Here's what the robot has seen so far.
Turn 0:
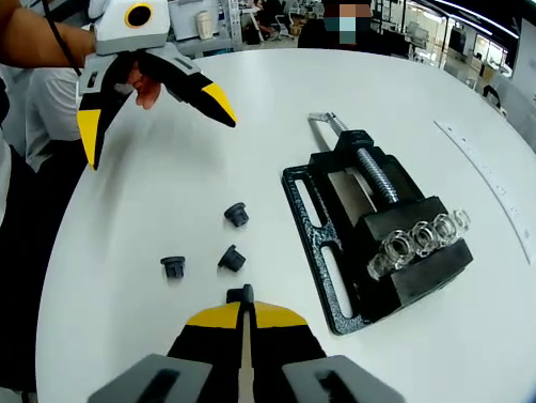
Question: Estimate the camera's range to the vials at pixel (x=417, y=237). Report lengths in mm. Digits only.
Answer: 112

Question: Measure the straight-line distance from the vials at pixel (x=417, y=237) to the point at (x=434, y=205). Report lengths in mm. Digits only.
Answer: 48

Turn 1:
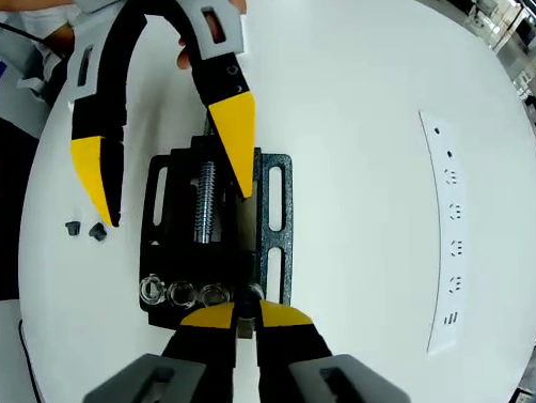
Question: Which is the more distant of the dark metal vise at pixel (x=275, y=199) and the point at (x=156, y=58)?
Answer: point at (x=156, y=58)

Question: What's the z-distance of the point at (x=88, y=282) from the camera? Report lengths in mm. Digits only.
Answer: 176

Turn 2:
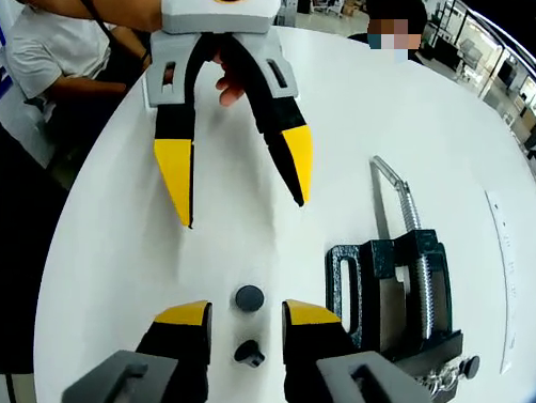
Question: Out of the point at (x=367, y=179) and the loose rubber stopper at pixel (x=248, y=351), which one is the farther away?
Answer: point at (x=367, y=179)

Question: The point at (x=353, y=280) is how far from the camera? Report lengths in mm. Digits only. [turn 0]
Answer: 144

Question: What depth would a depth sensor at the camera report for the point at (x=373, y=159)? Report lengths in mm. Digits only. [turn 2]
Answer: 220

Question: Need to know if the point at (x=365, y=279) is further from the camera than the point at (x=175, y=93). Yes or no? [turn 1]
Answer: No.

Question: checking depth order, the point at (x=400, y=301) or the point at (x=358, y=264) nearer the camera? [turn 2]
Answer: point at (x=400, y=301)

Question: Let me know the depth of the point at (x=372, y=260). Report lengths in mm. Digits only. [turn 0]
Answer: 126

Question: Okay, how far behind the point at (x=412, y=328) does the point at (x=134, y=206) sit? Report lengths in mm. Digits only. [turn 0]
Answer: 72

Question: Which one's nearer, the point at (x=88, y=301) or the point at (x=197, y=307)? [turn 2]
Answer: point at (x=197, y=307)

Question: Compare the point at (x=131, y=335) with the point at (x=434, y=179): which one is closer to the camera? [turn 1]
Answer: point at (x=131, y=335)

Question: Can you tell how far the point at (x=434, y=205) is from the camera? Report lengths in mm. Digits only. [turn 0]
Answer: 138

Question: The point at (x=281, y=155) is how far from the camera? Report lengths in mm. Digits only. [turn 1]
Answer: 203

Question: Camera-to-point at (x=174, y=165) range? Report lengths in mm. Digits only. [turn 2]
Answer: 109

